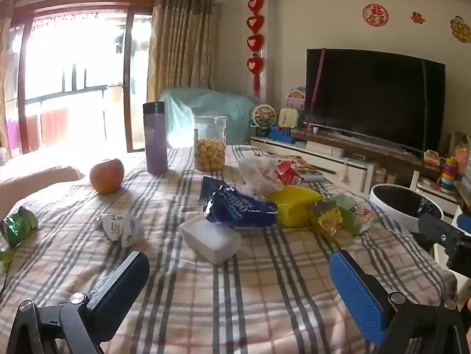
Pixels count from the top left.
In a left-right mirrored copy of the photo, which side of the purple flask seen at x=155, y=118 is the blue wrapper seen at x=231, y=208 on, left or right? Left
Which object has less sideways clearance from the picture's right border, the purple flask seen at x=155, y=118 or the blue wrapper seen at x=231, y=208? The blue wrapper
In a top-to-bottom list of what's in the photo, would the blue wrapper seen at x=231, y=208 be placed after the purple flask seen at x=155, y=118? Yes
